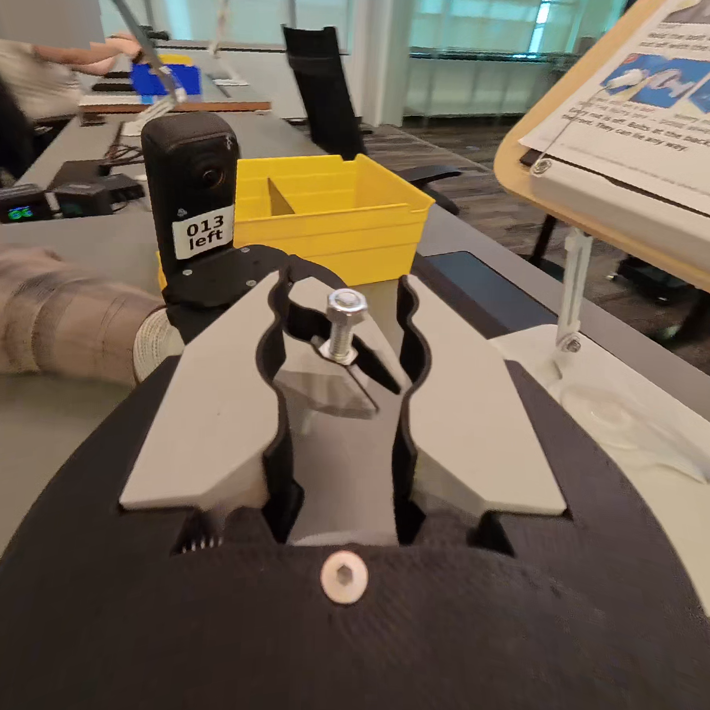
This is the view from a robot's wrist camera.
is the camera less than 600 millimeters away from the table @ (x=12, y=476)
Yes
Is the bolt @ (x=343, y=328) at less than 300 millimeters from the camera?
Yes
Looking at this photo, would you say pixel (x=313, y=289) is nearer to the camera than the yellow divided bin @ (x=331, y=215)?
Yes
